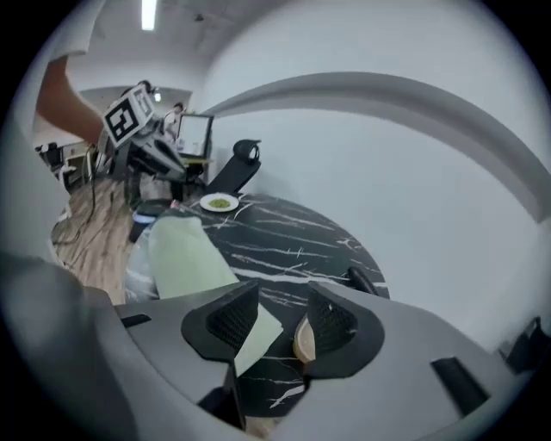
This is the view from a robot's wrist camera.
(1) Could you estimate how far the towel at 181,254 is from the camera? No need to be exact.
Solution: around 25 cm
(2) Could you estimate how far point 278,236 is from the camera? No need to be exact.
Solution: around 42 cm
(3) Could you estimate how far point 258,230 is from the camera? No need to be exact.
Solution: around 42 cm
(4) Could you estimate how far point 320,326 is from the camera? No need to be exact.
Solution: around 8 cm
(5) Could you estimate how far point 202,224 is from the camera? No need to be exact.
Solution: around 37 cm
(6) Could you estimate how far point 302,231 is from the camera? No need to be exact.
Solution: around 49 cm
